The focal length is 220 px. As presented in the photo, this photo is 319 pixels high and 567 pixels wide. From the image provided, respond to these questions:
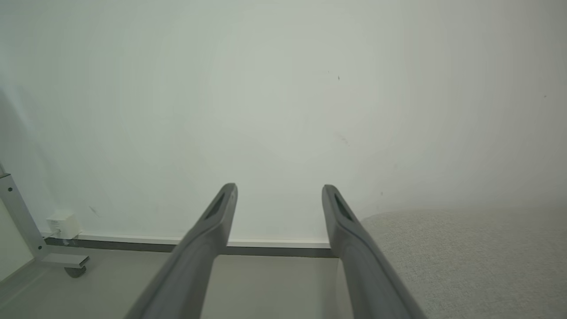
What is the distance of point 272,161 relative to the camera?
2.190ft

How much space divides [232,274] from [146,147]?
50.2 centimetres

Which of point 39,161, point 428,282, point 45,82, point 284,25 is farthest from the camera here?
point 39,161

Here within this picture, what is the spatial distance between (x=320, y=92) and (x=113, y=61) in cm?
58.2

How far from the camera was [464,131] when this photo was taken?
580 millimetres

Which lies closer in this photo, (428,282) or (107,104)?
(428,282)

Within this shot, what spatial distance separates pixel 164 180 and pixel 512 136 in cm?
104.9

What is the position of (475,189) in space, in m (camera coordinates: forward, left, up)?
(0.643, -0.587, -0.040)

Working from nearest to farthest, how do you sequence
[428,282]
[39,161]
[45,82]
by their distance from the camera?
[428,282]
[45,82]
[39,161]

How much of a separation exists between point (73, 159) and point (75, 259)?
340mm

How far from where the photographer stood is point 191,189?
0.729m

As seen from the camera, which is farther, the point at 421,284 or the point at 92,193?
the point at 92,193

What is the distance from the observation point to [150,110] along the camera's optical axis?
25.04 inches

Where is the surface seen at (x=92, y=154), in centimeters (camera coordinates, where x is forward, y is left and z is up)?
(70.7, 63.4, 7.4)

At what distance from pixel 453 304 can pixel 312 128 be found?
48.6 centimetres

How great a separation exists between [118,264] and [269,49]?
89.9cm

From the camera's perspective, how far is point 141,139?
673mm

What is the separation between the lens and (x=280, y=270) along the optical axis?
74.5 cm

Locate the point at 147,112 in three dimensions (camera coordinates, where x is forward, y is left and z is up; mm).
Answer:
(638, 402, 191)

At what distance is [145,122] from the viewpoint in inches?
25.59

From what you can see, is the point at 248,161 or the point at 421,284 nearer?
the point at 421,284

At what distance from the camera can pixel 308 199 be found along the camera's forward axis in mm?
710

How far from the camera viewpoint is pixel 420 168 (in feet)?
2.091
